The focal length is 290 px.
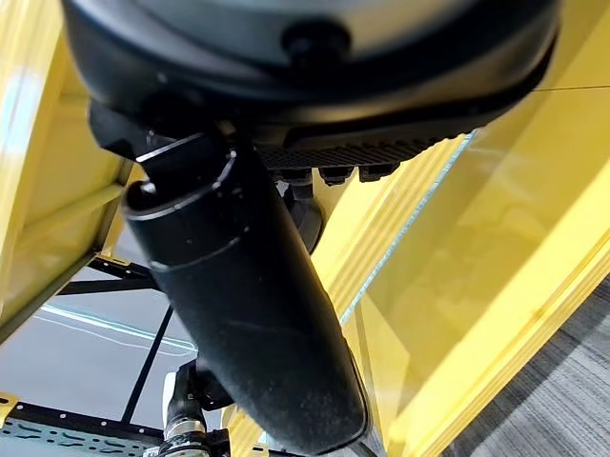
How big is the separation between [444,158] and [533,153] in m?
0.394

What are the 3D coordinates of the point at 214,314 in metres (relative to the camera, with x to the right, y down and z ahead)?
(-0.021, 0.018, 0.068)

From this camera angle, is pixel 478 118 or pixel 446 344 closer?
pixel 478 118

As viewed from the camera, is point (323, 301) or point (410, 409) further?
point (410, 409)

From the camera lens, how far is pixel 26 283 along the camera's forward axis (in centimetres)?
44.1

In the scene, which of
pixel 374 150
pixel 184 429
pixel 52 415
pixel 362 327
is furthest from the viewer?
pixel 362 327

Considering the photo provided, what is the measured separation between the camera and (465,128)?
0.233ft

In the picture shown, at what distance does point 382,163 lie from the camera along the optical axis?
0.087 metres

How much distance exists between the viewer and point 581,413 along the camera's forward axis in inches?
20.01

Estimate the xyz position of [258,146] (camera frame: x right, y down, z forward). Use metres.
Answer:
(-0.011, -0.023, 0.071)

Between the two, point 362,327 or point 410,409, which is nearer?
point 410,409

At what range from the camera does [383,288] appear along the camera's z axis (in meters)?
0.826

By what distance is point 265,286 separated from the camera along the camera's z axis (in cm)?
6.7

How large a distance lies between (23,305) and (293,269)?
627 millimetres

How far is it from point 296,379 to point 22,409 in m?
0.603

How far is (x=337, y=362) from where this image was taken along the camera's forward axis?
83mm

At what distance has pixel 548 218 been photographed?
509 millimetres

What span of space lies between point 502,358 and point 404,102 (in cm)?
58.6

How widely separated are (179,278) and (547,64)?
3.90 inches

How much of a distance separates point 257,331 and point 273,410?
0.091 feet

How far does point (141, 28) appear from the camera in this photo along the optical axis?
0.148ft

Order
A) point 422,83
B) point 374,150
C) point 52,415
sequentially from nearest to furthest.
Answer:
point 422,83, point 374,150, point 52,415

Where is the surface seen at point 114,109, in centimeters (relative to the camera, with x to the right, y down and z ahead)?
(-3.7, -2.6, 5.7)
